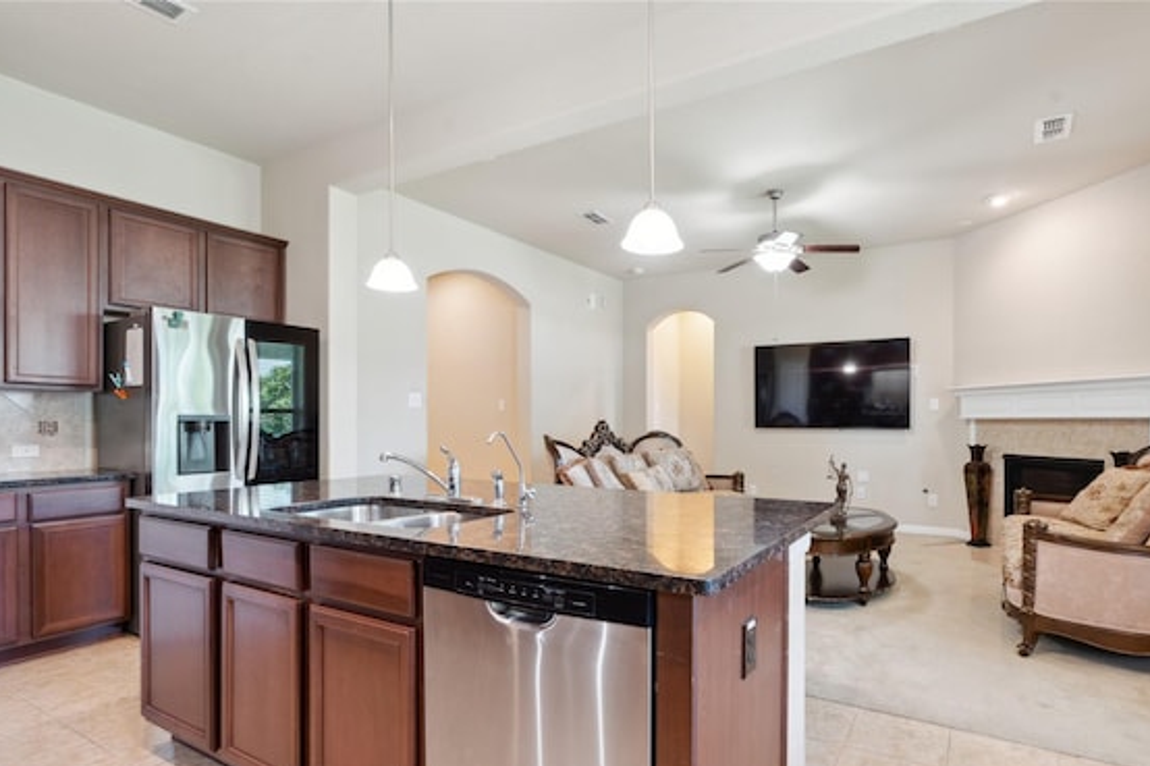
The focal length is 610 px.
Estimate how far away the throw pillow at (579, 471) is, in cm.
453.5
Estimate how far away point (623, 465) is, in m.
5.143
